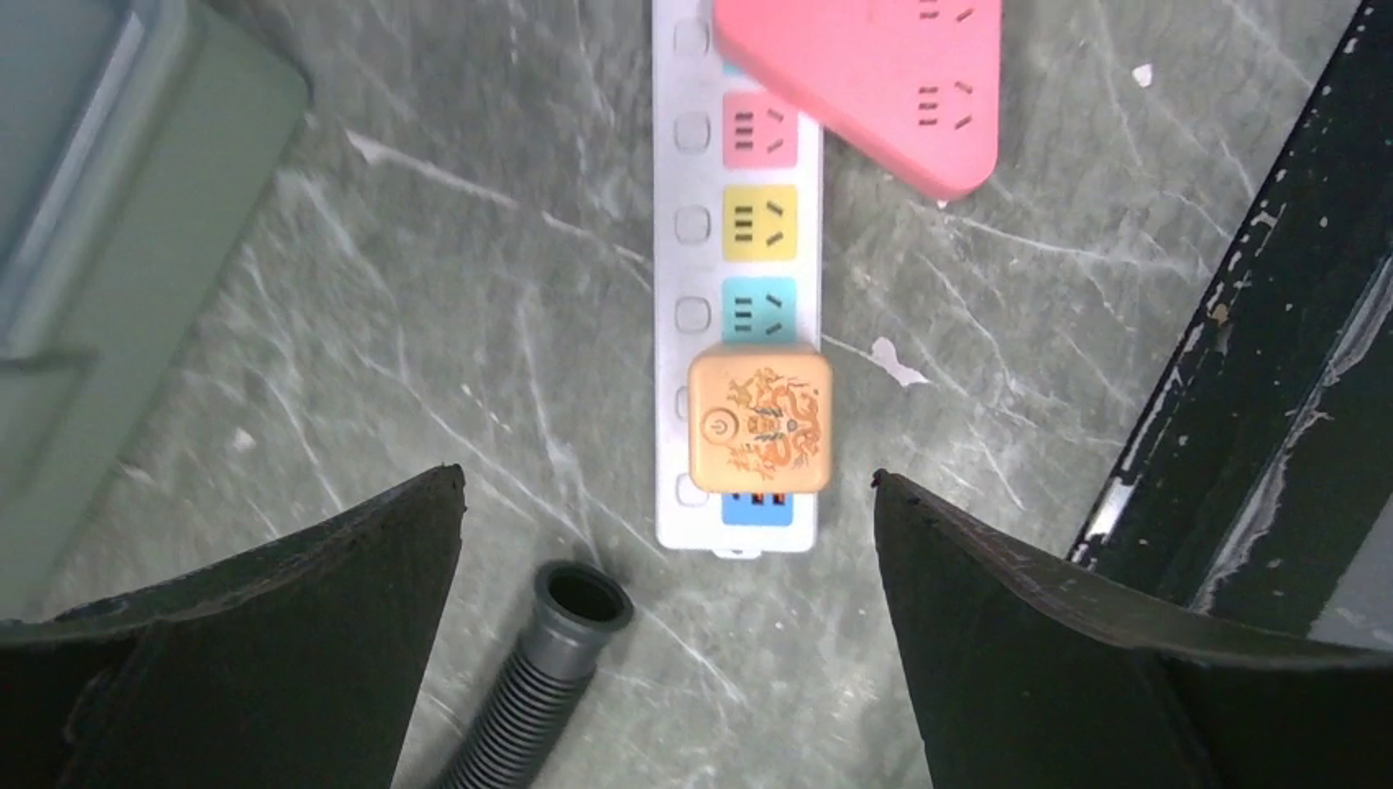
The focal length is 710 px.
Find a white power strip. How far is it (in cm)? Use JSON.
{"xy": [738, 143], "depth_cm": 32.5}
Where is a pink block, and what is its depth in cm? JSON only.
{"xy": [882, 64], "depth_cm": 28.7}
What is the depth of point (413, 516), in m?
0.121
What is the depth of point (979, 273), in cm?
35.0
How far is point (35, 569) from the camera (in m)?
0.387
